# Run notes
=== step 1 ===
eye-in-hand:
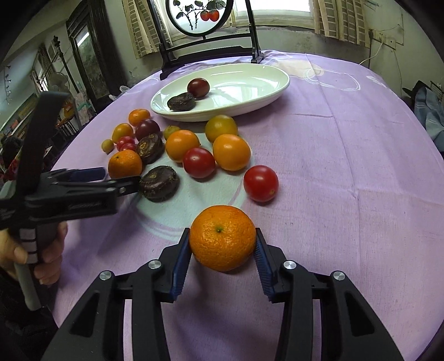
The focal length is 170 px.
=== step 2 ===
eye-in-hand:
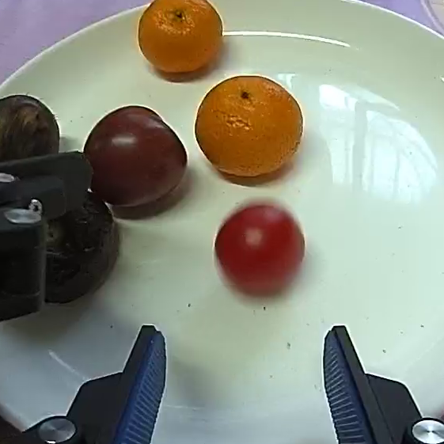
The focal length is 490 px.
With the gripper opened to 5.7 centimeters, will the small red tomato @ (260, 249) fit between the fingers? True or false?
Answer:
True
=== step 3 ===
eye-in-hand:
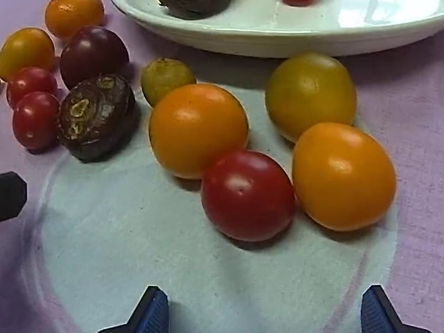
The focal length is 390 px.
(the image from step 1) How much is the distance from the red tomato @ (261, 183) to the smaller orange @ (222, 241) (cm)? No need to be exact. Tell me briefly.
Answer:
From the red tomato @ (261, 183) to the smaller orange @ (222, 241) it is 6 centimeters.
